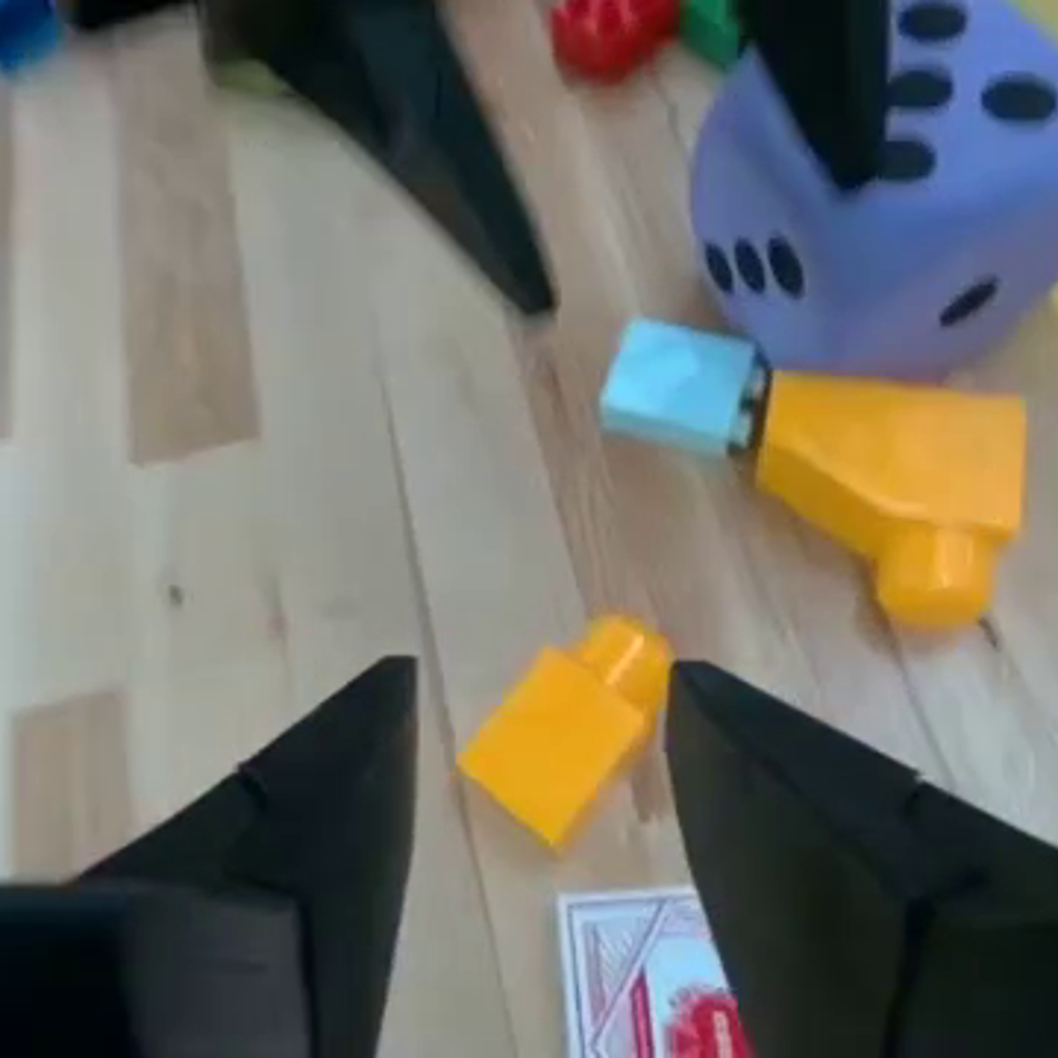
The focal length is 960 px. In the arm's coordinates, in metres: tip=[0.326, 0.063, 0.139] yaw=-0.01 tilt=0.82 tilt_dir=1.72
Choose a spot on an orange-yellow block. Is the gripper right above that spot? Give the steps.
Orange-yellow block: at (556, 745)
Going straight down, the gripper lands at: (600, 862)
Offset right in the picture ≈ -0.008 m
Offset up in the picture ≈ 0.023 m
Picture right, in the arm's axes = (cos(yaw), sin(yaw)) = (cos(-0.01), sin(-0.01)) = (1.000, -0.010)
Picture up, in the arm's axes = (-sin(yaw), cos(yaw)) = (0.010, 1.000)
Move = offset right · picture right + offset up · picture up = -0.008 · (1.000, -0.010) + 0.023 · (0.010, 1.000) = (-0.008, 0.023) m
Target = tip + move = (0.326, 0.063) + (-0.008, 0.023) = (0.318, 0.086) m
Length of the move = √((-0.008)² + 0.023²) = 0.024 m
Lined up (within 0.02 m)? 0.024 ≥ 0.02, so no
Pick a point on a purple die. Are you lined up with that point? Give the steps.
Purple die: at (877, 280)
Going straight down, the gripper lands at: (600, 862)
Offset right in the picture ≈ 0.076 m
Offset up in the picture ≈ 0.123 m
Picture right, in the arm's axes = (cos(yaw), sin(yaw)) = (cos(-0.01), sin(-0.01)) = (1.000, -0.010)
Picture up, in the arm's axes = (-sin(yaw), cos(yaw)) = (0.010, 1.000)
Move = offset right · picture right + offset up · picture up = 0.076 · (1.000, -0.010) + 0.123 · (0.010, 1.000) = (0.077, 0.122) m
Target = tip + move = (0.326, 0.063) + (0.077, 0.122) = (0.403, 0.185) m
Length of the move = √(0.077² + 0.122²) = 0.144 m
Lined up (within 0.02 m)? 0.144 ≥ 0.02, so no
